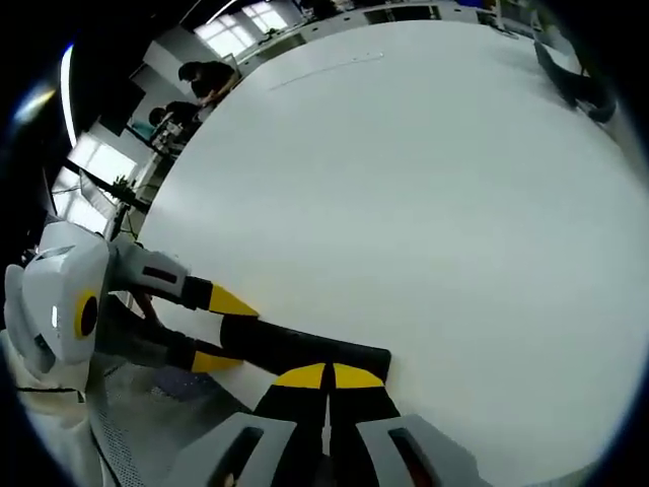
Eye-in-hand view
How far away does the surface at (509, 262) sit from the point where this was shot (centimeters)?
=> ~10.6 cm
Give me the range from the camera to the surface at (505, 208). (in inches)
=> ~4.6 in
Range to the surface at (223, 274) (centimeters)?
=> ~21.9 cm
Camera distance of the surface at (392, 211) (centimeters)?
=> ~15.7 cm
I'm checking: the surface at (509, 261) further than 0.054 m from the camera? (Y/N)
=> Y
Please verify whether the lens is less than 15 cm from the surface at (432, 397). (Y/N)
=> Y
